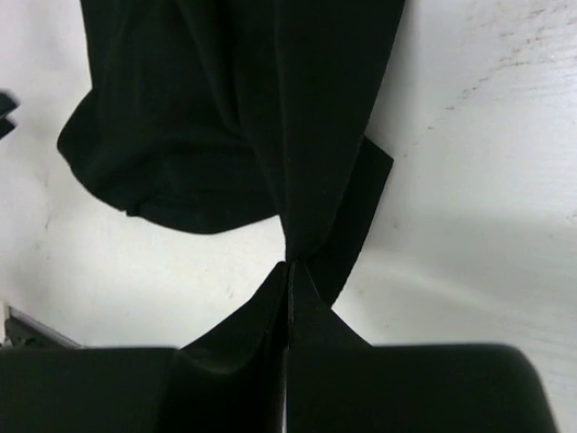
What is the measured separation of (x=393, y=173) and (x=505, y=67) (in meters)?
0.065

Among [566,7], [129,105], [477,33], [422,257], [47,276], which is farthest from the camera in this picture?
[47,276]

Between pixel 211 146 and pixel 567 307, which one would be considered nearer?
pixel 567 307

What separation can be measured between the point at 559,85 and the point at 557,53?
0.012m

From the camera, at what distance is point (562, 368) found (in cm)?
16.4

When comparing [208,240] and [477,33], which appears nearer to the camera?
[477,33]

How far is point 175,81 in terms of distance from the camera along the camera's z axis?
0.939 ft

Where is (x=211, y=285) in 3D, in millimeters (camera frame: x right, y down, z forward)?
(-53, 47, 296)

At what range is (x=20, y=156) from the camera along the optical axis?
0.488 m

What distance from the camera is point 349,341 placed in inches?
3.19

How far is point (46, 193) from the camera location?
17.85 inches

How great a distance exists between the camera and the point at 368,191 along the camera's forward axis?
0.681 feet

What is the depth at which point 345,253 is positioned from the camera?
214 mm

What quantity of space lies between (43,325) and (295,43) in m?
0.450

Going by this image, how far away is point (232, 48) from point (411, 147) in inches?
5.17

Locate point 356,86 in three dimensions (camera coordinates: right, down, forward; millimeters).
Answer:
(33, -63, 208)

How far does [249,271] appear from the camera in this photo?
0.271 m

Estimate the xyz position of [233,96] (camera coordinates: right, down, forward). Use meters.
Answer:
(-0.033, -0.072, 0.260)

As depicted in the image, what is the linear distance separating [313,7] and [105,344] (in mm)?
345

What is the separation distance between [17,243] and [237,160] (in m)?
0.393

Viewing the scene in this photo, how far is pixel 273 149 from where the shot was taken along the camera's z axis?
246mm

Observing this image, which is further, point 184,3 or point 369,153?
point 184,3

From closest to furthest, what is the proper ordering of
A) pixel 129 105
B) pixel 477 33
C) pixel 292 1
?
pixel 477 33, pixel 292 1, pixel 129 105
